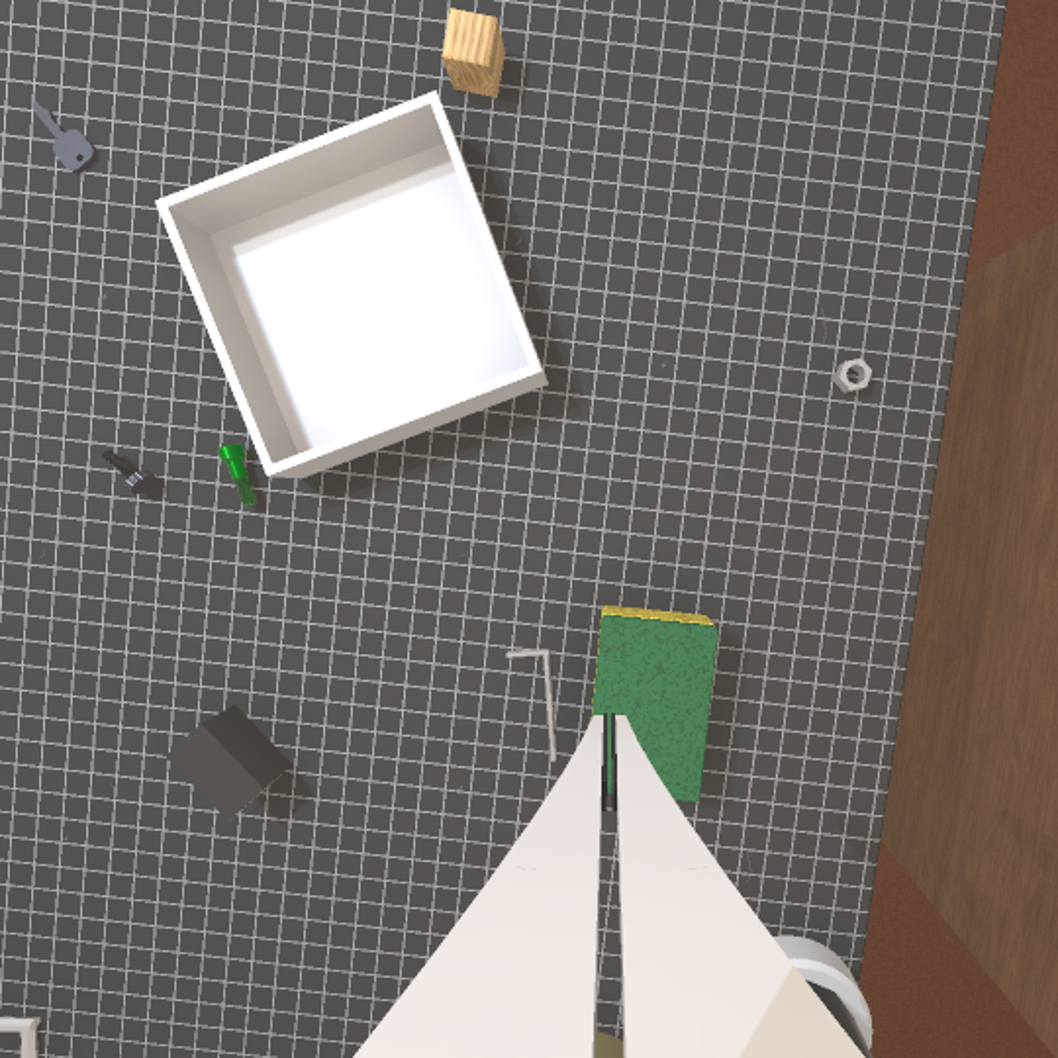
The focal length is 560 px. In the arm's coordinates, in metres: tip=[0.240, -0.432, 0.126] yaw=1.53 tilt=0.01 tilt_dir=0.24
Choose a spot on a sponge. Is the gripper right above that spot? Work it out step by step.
Sponge: pixel (659, 688)
Spot straight below the gripper: (608, 589)
Gap right in the picture ≈ 0.027 m
Gap up in the picture ≈ -0.048 m
Picture right, in the arm's axes = (cos(yaw), sin(yaw)) = (cos(1.53), sin(1.53)) = (0.041, 0.999)
Picture up, in the arm's axes = (-sin(yaw), cos(yaw)) = (-0.999, 0.041)
Move = gap right × picture right + gap up × picture up = 0.027 × (0.041, 0.999) + (-0.048) × (-0.999, 0.041) = (0.049, 0.025) m
Goal = tip + move = (0.240, -0.432) + (0.049, 0.025) = (0.289, -0.407) m
Distance to move = √(0.049² + 0.025²) = 0.055 m
Lined up (within 0.02 m)? 0.055 ≥ 0.02, so no
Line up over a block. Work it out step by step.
Block: pixel (228, 761)
Spot straight below the gripper: (608, 589)
Gap right in the picture ≈ -0.205 m
Gap up in the picture ≈ -0.088 m
Picture right, in the arm's axes = (cos(yaw), sin(yaw)) = (cos(1.53), sin(1.53)) = (0.041, 0.999)
Picture up, in the arm's axes = (-sin(yaw), cos(yaw)) = (-0.999, 0.041)
Move = gap right × picture right + gap up × picture up = -0.205 × (0.041, 0.999) + (-0.088) × (-0.999, 0.041) = (0.080, -0.208) m
Goal = tip + move = (0.240, -0.432) + (0.080, -0.208) = (0.320, -0.640) m
Distance to move = √(0.080² + (-0.208)²) = 0.223 m
Lined up already (within 0.02 m)? 0.223 ≥ 0.02, so no
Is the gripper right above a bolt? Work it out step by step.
Bolt: pixel (238, 471)
Spot straight below the gripper: (608, 589)
Gap right in the picture ≈ -0.206 m
Gap up in the picture ≈ 0.068 m
Picture right, in the arm's axes = (cos(yaw), sin(yaw)) = (cos(1.53), sin(1.53)) = (0.041, 0.999)
Picture up, in the arm's axes = (-sin(yaw), cos(yaw)) = (-0.999, 0.041)
Move = gap right × picture right + gap up × picture up = -0.206 × (0.041, 0.999) + 0.068 × (-0.999, 0.041) = (-0.076, -0.203) m
Goal = tip + move = (0.240, -0.432) + (-0.076, -0.203) = (0.164, -0.635) m
Distance to move = √((-0.076)² + (-0.203)²) = 0.217 m
Lined up (within 0.02 m)? 0.217 ≥ 0.02, so no
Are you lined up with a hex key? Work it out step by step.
Hex key: pixel (547, 688)
Spot straight below the gripper: (608, 589)
Gap right in the picture ≈ -0.035 m
Gap up in the picture ≈ -0.057 m
Picture right, in the arm's axes = (cos(yaw), sin(yaw)) = (cos(1.53), sin(1.53)) = (0.041, 0.999)
Picture up, in the arm's axes = (-sin(yaw), cos(yaw)) = (-0.999, 0.041)
Move = gap right × picture right + gap up × picture up = -0.035 × (0.041, 0.999) + (-0.057) × (-0.999, 0.041) = (0.056, -0.037) m
Goal = tip + move = (0.240, -0.432) + (0.056, -0.037) = (0.296, -0.469) m
Distance to move = √(0.056² + (-0.037)²) = 0.067 m
Lined up (within 0.02 m)? 0.067 ≥ 0.02, so no
